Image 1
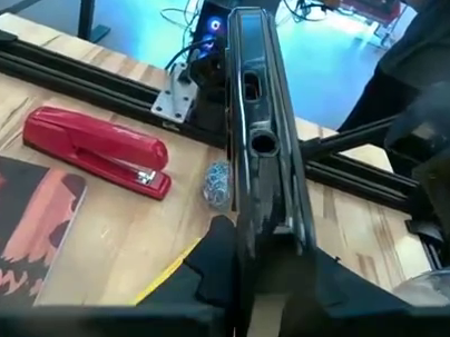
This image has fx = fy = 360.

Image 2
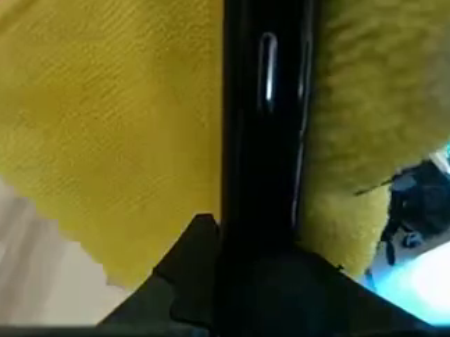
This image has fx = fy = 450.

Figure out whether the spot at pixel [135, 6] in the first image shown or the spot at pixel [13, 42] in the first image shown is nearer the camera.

Checking the spot at pixel [13, 42] in the first image shown against the spot at pixel [135, 6] in the first image shown, the one with less depth is the spot at pixel [13, 42] in the first image shown.

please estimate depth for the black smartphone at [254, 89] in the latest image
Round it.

From the look of it, the black smartphone at [254, 89] in the latest image is 8 cm from the camera.

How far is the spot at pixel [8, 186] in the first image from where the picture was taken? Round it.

The estimated depth of the spot at pixel [8, 186] in the first image from the camera is 38 cm.

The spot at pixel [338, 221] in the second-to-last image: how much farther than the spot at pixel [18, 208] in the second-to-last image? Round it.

The depth of the spot at pixel [338, 221] in the second-to-last image exceeds that of the spot at pixel [18, 208] in the second-to-last image by 18 cm.

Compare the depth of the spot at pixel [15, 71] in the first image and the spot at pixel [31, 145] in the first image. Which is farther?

Out of the spot at pixel [15, 71] in the first image and the spot at pixel [31, 145] in the first image, the one further from the camera is the spot at pixel [15, 71] in the first image.

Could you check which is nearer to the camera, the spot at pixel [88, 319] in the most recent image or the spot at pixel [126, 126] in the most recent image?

Between the spot at pixel [88, 319] in the most recent image and the spot at pixel [126, 126] in the most recent image, the one that comes first in depth is the spot at pixel [126, 126] in the most recent image.

